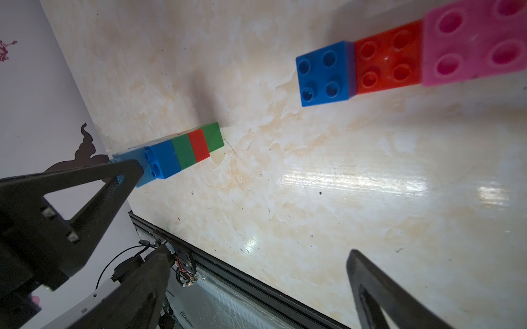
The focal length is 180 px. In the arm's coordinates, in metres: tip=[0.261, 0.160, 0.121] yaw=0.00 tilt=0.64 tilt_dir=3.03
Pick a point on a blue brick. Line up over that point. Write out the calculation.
Blue brick: at (324, 74)
Where the gripper would land: (328, 175)
Gap right in the image ~ -0.002 m
Gap up in the image ~ 0.084 m
Image right, in the arm's axes = (cos(yaw), sin(yaw)) = (cos(0.00), sin(0.00)) = (1.000, 0.000)
Image up, in the arm's axes = (-sin(yaw), cos(yaw)) = (0.000, 1.000)
Move = gap right * image right + gap up * image up = -0.002 * (1.000, 0.000) + 0.084 * (0.000, 1.000) = (-0.002, 0.084) m
Goal = tip + move = (0.261, 0.160) + (-0.002, 0.084) = (0.259, 0.244) m
Length of the move = sqrt((-0.002)**2 + 0.084**2) = 0.084 m
Lined up before moving (within 0.02 m)? 0.084 >= 0.02, so no
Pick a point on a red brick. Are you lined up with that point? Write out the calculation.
Red brick: at (387, 63)
Where the gripper would land: (328, 175)
Gap right in the image ~ 0.029 m
Gap up in the image ~ 0.090 m
Image right, in the arm's axes = (cos(yaw), sin(yaw)) = (cos(0.00), sin(0.00)) = (1.000, 0.000)
Image up, in the arm's axes = (-sin(yaw), cos(yaw)) = (0.000, 1.000)
Move = gap right * image right + gap up * image up = 0.029 * (1.000, 0.000) + 0.090 * (0.000, 1.000) = (0.029, 0.090) m
Goal = tip + move = (0.261, 0.160) + (0.029, 0.090) = (0.290, 0.250) m
Length of the move = sqrt(0.029**2 + 0.090**2) = 0.095 m
Lined up (within 0.02 m)? 0.095 >= 0.02, so no
